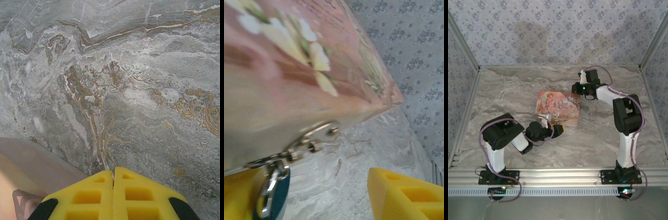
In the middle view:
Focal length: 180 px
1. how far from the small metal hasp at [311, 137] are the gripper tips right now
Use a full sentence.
Right now, the small metal hasp at [311, 137] is 0.037 m from the gripper tips.
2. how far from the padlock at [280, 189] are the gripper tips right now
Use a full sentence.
Right now, the padlock at [280, 189] is 0.024 m from the gripper tips.
